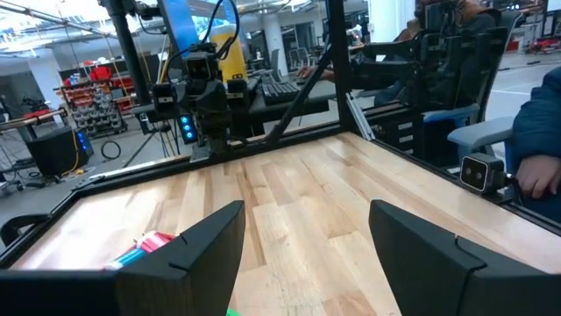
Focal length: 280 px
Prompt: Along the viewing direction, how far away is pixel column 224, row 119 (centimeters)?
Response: Around 71.4 centimeters.

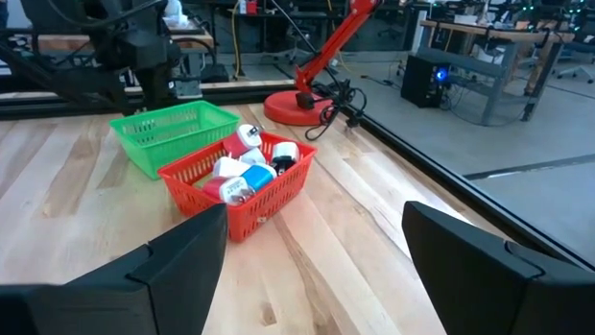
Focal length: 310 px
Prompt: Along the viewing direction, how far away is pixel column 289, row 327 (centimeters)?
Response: Around 24.2 centimeters.

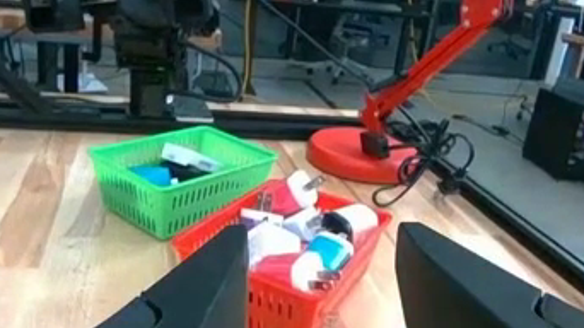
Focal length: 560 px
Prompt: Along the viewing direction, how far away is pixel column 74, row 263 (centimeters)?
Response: Around 43.1 centimeters.

